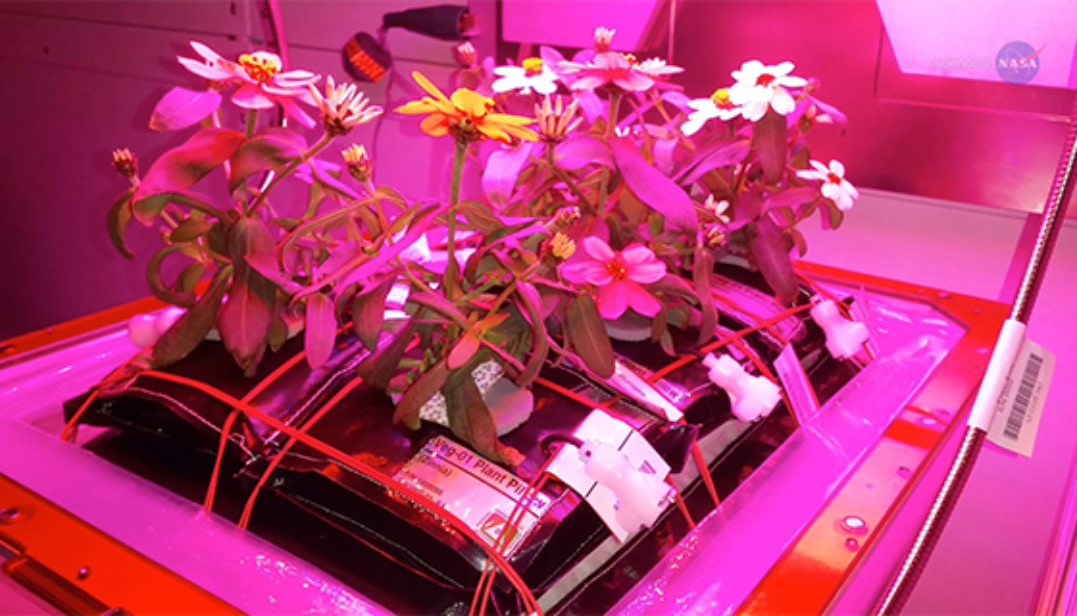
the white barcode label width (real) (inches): 0.9
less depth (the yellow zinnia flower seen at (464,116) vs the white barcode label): yellow zinnia flower
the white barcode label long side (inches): 2.1
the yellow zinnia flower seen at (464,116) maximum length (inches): 2.4
